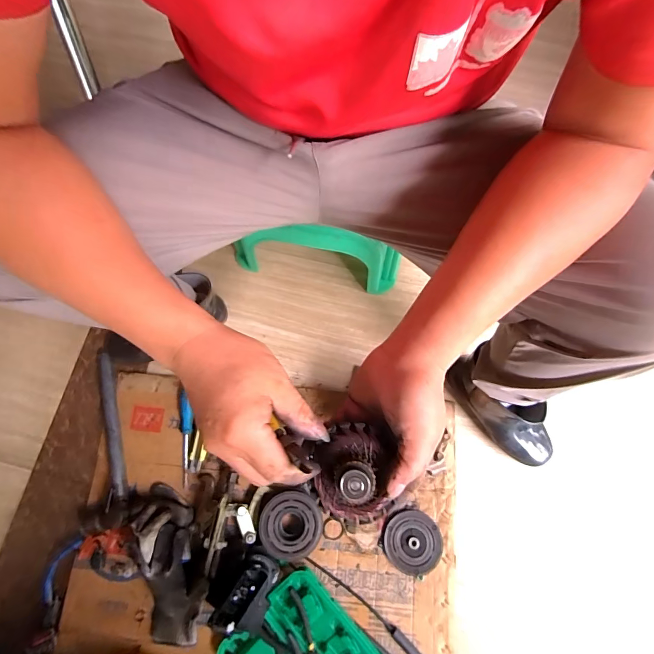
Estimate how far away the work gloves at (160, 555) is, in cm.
61.0
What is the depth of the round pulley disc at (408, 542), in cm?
64.6
